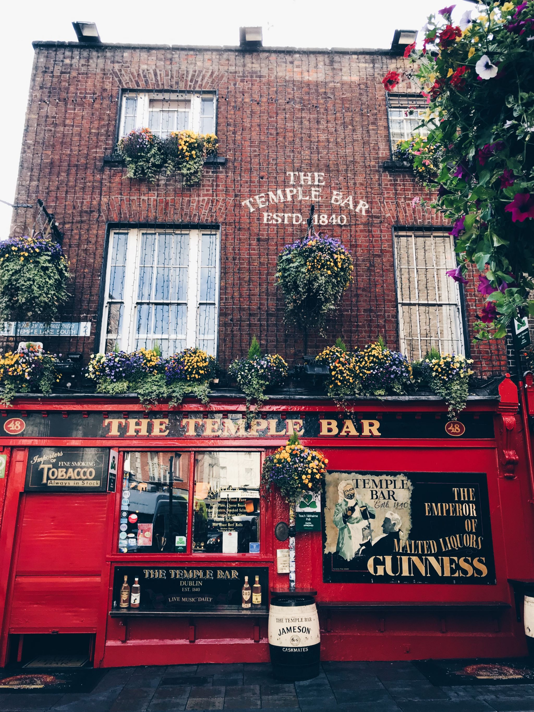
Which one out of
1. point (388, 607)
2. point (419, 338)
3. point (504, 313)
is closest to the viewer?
point (504, 313)

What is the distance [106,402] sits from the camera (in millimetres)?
7867

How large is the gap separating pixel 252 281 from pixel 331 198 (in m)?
2.19

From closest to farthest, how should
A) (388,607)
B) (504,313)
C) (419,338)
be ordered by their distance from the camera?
(504,313), (388,607), (419,338)

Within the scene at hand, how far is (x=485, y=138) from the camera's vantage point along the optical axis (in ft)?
15.0

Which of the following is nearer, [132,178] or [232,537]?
[232,537]

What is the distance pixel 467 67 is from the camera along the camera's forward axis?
4.61m

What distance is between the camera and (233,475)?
26.2 feet

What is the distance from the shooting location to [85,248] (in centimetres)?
893

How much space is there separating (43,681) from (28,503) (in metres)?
2.43

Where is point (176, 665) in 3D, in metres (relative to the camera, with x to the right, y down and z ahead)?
(-1.29, 4.44, 7.24)

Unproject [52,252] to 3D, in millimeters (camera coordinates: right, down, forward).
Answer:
(-3541, -1711, 8344)

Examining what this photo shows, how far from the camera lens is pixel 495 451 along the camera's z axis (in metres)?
8.07

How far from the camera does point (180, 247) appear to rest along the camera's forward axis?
9.16 meters

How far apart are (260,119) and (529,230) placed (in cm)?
649

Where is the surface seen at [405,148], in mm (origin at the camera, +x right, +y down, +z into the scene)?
(2107, -3167, 7703)

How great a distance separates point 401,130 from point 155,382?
672 centimetres

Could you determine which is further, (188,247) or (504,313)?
(188,247)

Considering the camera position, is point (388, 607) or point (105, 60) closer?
point (388, 607)

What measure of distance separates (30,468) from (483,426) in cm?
719

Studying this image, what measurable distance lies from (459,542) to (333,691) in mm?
2889

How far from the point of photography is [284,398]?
312 inches

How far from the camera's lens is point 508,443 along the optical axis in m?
8.01
